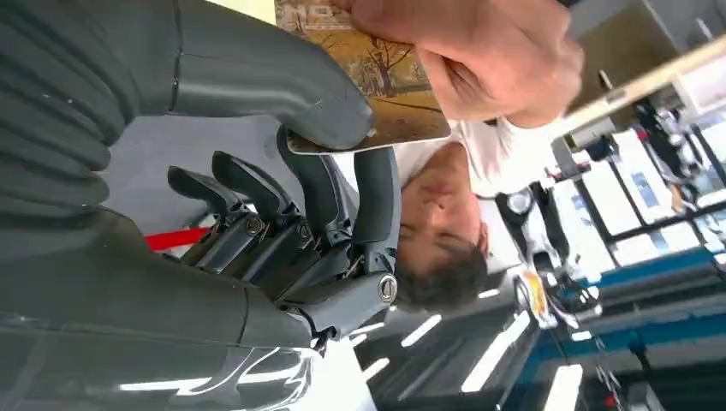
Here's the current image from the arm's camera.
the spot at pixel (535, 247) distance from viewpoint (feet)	5
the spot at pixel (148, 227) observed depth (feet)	10
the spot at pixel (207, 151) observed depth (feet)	8
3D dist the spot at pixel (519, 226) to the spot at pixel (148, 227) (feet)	10
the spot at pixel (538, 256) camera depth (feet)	5
